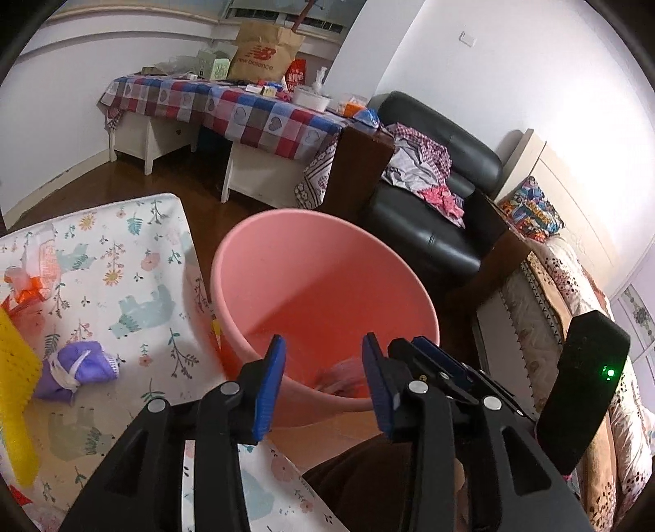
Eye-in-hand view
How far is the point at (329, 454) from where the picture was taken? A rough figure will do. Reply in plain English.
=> I'd say 565 millimetres.
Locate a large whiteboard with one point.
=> No large whiteboard in view, so I can't say.
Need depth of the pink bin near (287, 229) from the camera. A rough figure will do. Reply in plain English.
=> 281 millimetres, roughly.
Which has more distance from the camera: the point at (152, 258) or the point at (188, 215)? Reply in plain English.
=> The point at (188, 215).
